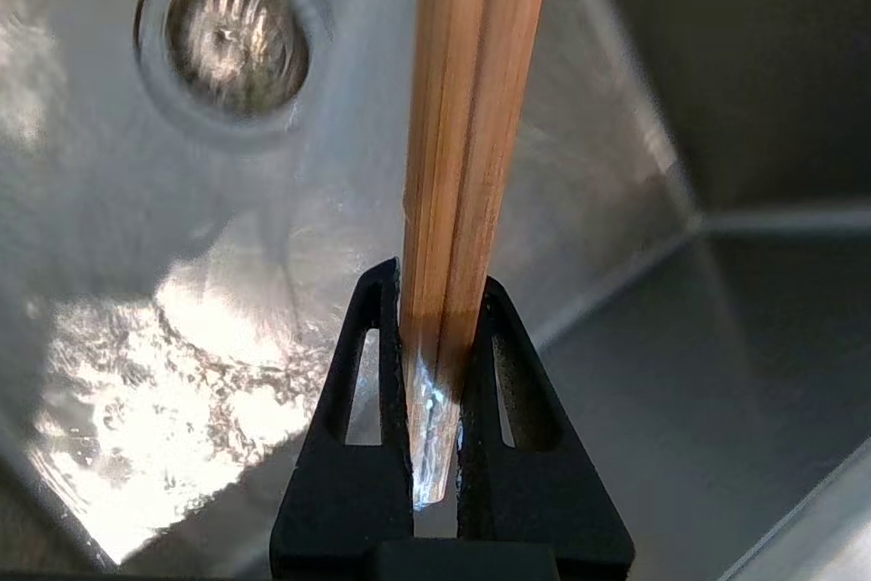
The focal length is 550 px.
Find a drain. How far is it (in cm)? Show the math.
Position in the image: (227, 50)
Edges: (169, 57), (308, 57)
Span in the image = 308 - 169 = 139 px
Physical span ≈ 7.8 cm
Distance = focal length × physical span / span in the image = 550 × 7.8 / 139 = 30.9 cm
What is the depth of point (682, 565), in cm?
20.2
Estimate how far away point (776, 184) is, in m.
0.336
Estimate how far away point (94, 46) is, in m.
0.282
